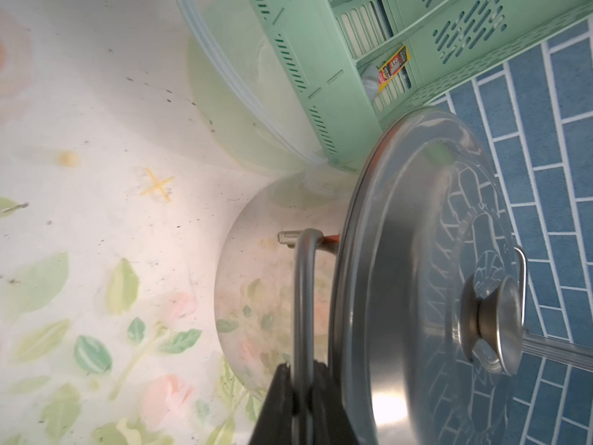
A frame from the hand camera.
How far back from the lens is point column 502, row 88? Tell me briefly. That's 0.385 metres.
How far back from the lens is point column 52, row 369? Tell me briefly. That's 0.193 metres.
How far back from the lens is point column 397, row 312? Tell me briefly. That's 0.112 metres.
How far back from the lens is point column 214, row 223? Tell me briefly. That's 0.268 metres.
